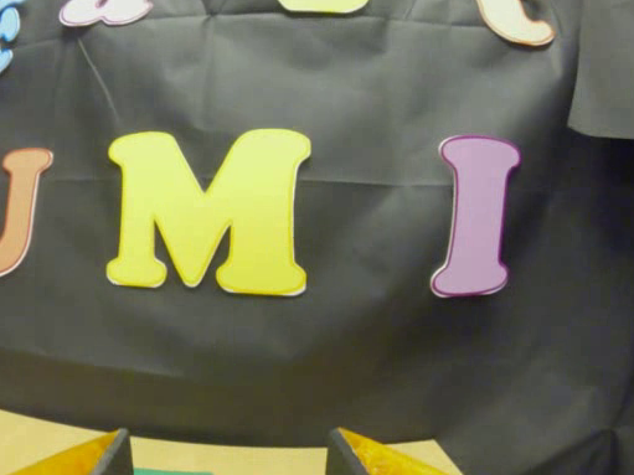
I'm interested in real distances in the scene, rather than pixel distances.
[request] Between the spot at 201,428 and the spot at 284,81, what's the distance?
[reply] I'd say 75.8 cm.
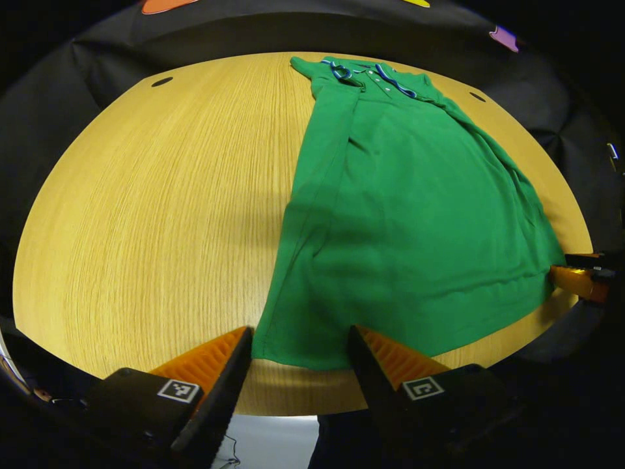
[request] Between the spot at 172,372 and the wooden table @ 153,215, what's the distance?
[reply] I'd say 16.7 cm.
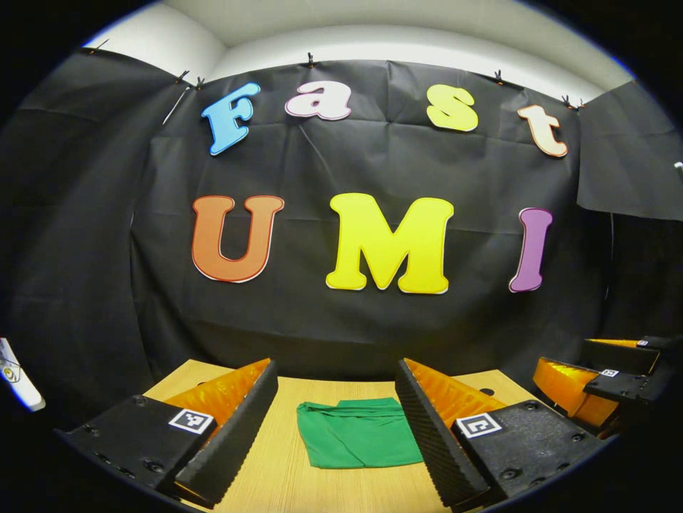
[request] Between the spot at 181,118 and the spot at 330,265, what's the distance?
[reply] I'd say 81.7 cm.
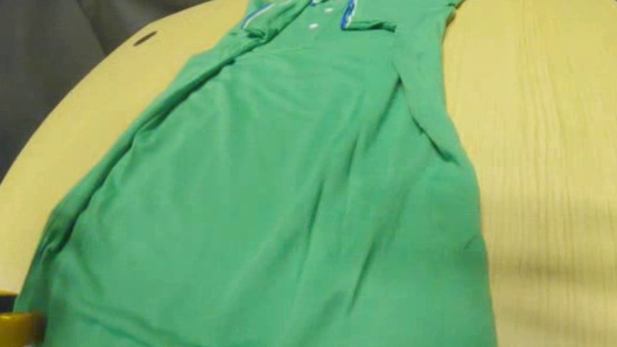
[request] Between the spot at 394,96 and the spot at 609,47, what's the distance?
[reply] I'd say 22.0 cm.
